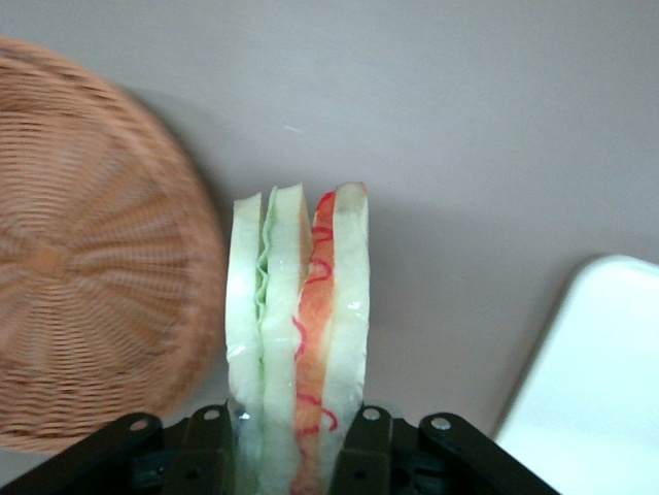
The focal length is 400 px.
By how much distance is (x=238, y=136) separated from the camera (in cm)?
29.5

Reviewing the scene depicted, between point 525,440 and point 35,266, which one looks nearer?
point 35,266

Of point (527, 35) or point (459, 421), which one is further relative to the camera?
point (527, 35)

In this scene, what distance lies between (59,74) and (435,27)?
24.2cm

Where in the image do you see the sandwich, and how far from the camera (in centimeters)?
[299, 341], 11.1 centimeters

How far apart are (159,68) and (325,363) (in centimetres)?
26.7

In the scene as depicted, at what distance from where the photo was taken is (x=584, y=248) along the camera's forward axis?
310 millimetres

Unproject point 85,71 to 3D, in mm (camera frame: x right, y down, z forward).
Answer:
(-147, -108, 237)

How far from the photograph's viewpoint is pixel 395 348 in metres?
0.34

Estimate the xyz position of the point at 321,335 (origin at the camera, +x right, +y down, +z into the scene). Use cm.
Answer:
(-0.3, 2.3, 11.1)

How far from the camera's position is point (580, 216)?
30.4cm

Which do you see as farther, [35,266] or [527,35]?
[35,266]

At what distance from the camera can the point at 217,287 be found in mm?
272

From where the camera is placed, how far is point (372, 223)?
0.31 m

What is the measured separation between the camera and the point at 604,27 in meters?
0.27

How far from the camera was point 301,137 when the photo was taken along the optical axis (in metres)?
0.29

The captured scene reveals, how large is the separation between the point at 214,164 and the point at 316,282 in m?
0.21
